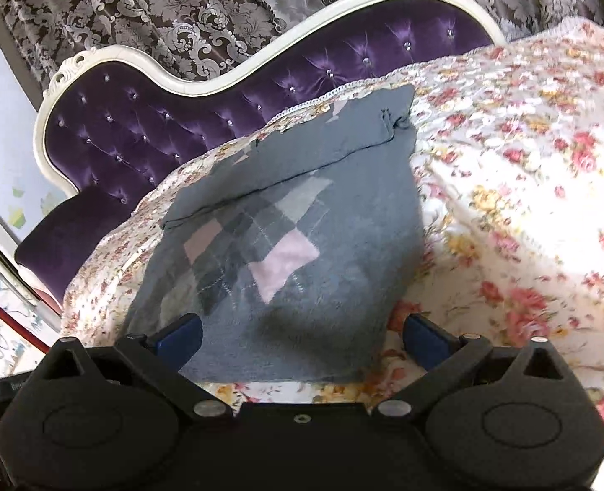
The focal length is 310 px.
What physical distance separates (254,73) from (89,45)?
59.5 centimetres

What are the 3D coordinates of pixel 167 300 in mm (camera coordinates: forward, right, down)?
(301, -140, 56)

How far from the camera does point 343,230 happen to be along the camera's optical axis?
0.758 feet

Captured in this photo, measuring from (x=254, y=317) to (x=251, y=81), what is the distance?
0.636m

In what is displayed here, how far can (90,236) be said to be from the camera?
0.697m

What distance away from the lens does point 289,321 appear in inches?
7.35

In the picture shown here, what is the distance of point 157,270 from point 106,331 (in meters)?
0.107

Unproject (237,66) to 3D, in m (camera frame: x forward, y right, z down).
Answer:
(0.667, -0.158, -0.438)

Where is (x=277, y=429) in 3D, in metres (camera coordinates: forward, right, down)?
(0.052, -0.005, 0.035)

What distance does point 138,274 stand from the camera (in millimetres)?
410

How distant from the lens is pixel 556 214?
177mm

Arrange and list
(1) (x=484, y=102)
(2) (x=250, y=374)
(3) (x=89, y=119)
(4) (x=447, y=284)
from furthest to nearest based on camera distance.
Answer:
(3) (x=89, y=119)
(1) (x=484, y=102)
(2) (x=250, y=374)
(4) (x=447, y=284)

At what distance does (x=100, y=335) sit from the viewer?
332 millimetres

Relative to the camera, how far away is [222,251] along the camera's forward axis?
1.016 feet

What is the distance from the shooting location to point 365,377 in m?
0.137

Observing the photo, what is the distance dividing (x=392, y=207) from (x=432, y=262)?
0.067 metres

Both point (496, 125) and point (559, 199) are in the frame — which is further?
point (496, 125)

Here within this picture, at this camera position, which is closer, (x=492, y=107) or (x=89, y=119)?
(x=492, y=107)

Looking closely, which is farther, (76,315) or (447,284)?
(76,315)

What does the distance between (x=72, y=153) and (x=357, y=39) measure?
2.670ft

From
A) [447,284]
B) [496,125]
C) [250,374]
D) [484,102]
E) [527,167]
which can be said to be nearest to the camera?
[447,284]

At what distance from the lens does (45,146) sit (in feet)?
2.176

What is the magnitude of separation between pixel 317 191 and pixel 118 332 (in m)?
0.283
